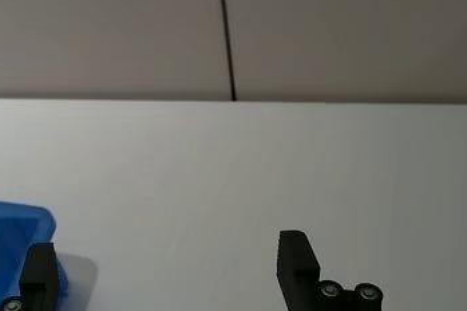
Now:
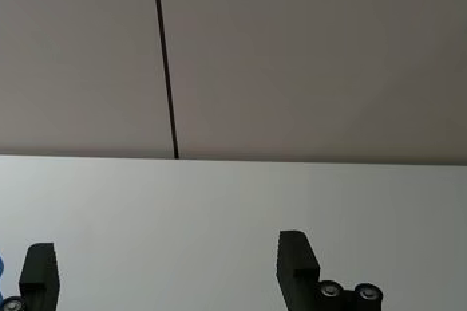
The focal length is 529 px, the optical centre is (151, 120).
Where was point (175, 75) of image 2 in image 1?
[234, 10]
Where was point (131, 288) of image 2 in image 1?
[191, 243]
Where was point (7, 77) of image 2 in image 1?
[50, 17]
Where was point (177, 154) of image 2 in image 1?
[234, 95]
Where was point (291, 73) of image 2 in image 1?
[367, 3]
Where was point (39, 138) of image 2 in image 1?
[87, 81]
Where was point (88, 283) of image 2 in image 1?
[145, 236]
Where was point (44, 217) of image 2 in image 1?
[96, 166]
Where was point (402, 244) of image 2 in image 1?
out of view
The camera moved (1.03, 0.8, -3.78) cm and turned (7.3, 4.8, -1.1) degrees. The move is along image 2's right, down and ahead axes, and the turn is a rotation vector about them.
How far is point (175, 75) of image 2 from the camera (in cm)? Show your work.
Match in image 1: (234, 10)
Lens distortion: small
With the camera's turn undone = (234, 10) rotated by (-7.3, -4.8, 1.1) degrees = (189, 81)
Parallax in x = 189 − 175 = 14 px
Pixels from centre = 189 − 151 = 38 px
Depth = (focal length × move right − pixels from centre × move ahead) / parallax = (529 × 1.03 − 38 × (-3.78)) / 14 = (544.87 − (-143.64)) / 14 = 688.51 / 14 = 49.2 cm
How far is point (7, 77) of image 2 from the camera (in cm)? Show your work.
Match in image 1: (50, 17)
Lens distortion: small
With the camera's turn undone = (50, 17) rotated by (-7.3, -4.8, 1.1) degrees = (7, 82)
Parallax in y = 82 − 77 = 5 px, too small to triangulate
Depth ≈ 54.2 cm
